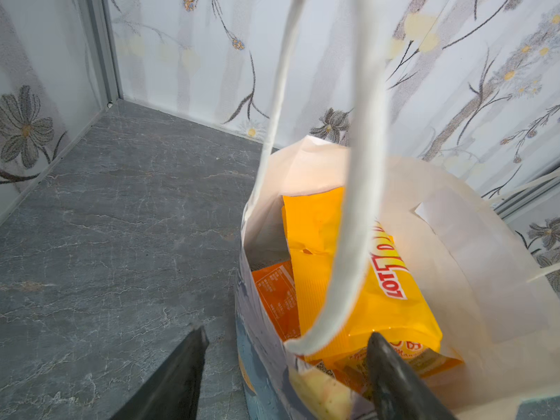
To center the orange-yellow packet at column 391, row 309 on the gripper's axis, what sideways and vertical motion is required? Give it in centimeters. right: 6.3 centimetres and down: 2.2 centimetres
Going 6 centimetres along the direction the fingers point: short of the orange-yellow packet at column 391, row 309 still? no
